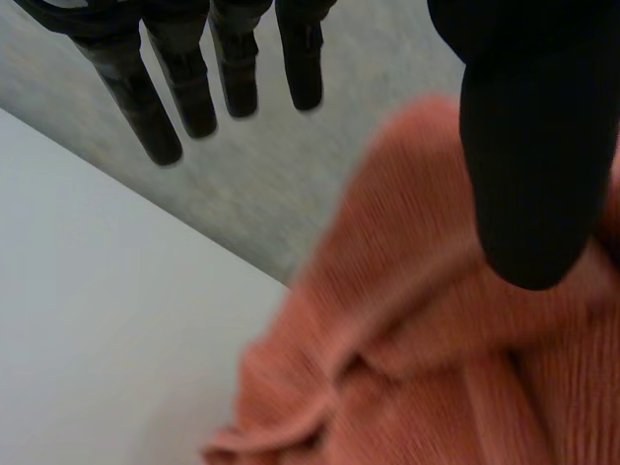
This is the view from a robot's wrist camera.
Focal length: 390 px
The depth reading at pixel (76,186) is 44 cm.
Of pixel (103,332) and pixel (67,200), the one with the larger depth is pixel (67,200).
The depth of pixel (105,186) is 46 cm.
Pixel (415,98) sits 48 cm from the camera.
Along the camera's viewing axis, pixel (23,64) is 46 cm out.
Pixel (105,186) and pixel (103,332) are 18 cm apart.
